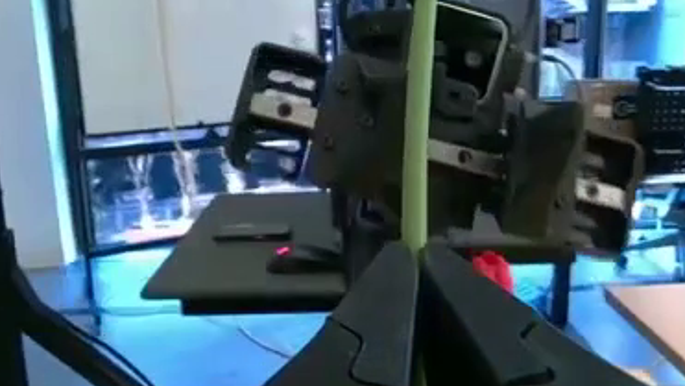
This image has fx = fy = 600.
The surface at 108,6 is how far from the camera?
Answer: 8.8 ft
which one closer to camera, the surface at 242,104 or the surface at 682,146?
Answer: The surface at 242,104
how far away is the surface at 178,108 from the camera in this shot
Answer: 9.5 ft
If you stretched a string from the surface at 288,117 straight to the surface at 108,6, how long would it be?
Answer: 9.1 ft
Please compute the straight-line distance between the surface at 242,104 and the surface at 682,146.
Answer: 7.6 ft
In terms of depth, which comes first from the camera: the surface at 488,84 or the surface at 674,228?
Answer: The surface at 488,84
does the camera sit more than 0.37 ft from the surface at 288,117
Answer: Yes
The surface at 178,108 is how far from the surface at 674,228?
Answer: 8.7 ft
